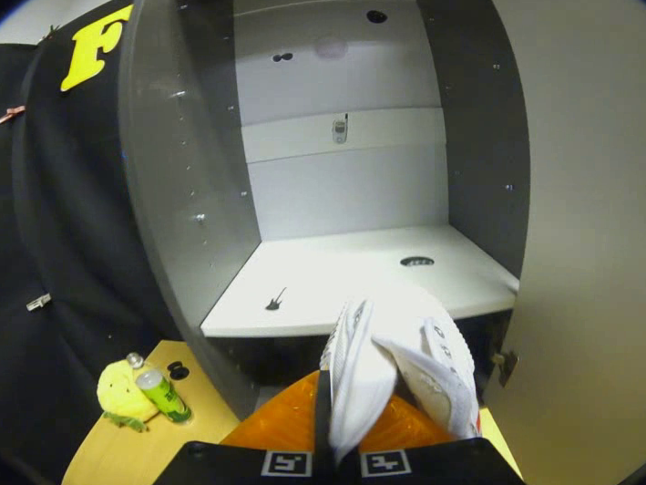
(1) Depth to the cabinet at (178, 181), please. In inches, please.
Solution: Roughly 10.5 inches from the viewpoint.
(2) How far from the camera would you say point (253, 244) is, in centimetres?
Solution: Maybe 50.1 centimetres.
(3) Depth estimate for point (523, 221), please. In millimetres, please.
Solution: Close to 277 millimetres.
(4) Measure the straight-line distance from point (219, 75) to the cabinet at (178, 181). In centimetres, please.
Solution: Close to 24.2 centimetres.
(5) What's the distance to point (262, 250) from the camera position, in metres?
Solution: I'd say 0.502 metres.
